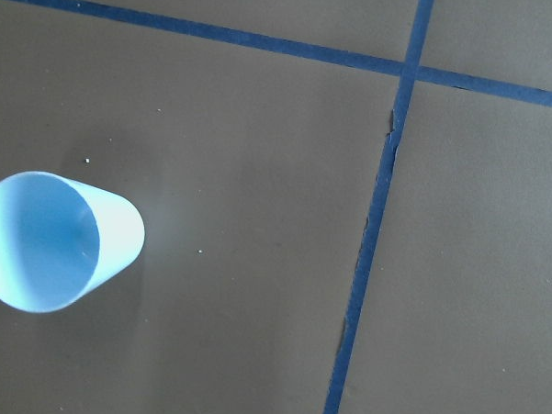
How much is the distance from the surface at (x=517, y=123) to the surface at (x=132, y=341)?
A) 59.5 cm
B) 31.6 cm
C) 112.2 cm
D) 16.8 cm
B) 31.6 cm
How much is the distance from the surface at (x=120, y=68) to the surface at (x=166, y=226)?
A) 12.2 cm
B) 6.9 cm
A) 12.2 cm
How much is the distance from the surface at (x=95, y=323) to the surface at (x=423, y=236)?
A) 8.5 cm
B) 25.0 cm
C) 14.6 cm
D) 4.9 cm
B) 25.0 cm
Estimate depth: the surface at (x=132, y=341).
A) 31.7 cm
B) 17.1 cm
A) 31.7 cm
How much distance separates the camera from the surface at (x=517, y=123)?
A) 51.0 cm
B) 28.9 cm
B) 28.9 cm
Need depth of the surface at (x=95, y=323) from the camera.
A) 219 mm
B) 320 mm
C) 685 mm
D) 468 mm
B) 320 mm
